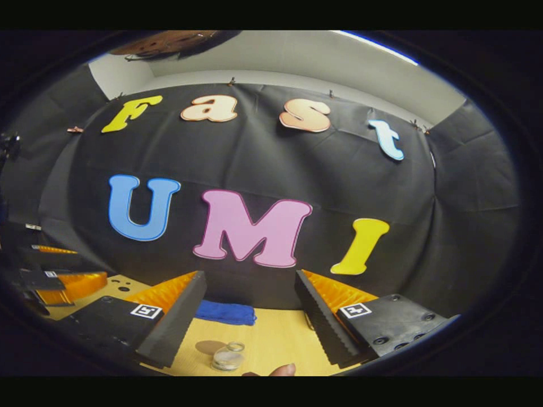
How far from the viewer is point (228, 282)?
63.1 cm

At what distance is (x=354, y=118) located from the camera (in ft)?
2.235

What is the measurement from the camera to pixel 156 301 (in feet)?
0.245

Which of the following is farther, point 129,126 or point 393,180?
point 393,180

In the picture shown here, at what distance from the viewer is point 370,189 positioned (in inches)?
26.33

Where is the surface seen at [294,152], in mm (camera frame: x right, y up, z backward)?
(89, 212, -636)

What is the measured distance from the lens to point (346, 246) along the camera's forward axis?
0.663m

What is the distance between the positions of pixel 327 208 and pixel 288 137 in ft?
1.076

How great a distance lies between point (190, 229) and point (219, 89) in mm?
725

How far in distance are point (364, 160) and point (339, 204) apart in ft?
0.812

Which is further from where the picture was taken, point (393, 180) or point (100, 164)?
point (393, 180)

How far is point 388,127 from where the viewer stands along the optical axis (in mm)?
698

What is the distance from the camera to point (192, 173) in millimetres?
609

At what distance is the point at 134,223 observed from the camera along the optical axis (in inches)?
21.33

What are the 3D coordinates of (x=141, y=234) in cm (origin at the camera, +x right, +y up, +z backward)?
(-49.7, -13.7, -55.8)

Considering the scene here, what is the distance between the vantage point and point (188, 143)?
60.4 cm

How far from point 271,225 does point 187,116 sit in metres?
0.593

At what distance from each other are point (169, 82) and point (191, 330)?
1.290 meters

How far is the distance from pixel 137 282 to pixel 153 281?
8.3 cm

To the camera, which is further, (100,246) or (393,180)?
(393,180)

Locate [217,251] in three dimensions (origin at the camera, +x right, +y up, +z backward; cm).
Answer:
(-19.0, -19.4, -60.4)
